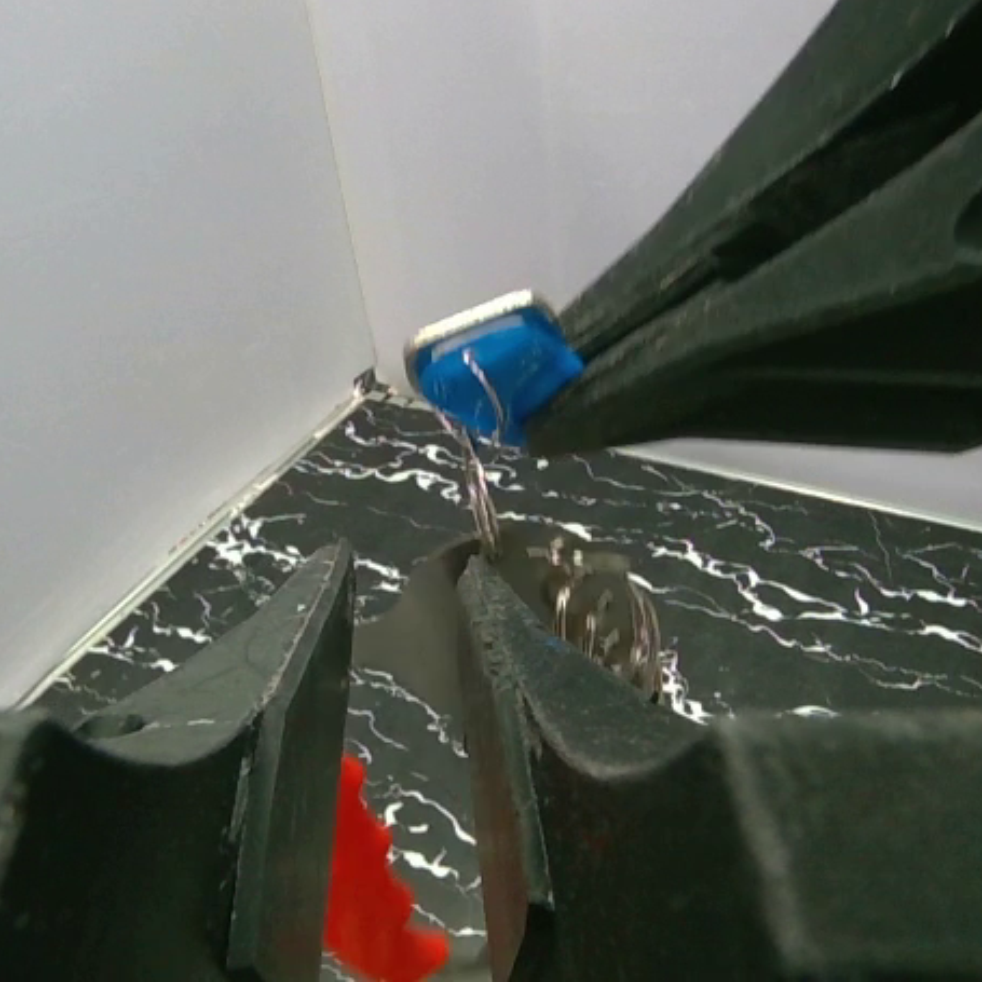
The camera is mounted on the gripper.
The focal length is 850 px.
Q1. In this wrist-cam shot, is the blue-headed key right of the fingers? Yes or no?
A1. Yes

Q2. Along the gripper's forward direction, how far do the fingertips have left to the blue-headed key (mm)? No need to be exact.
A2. 15 millimeters

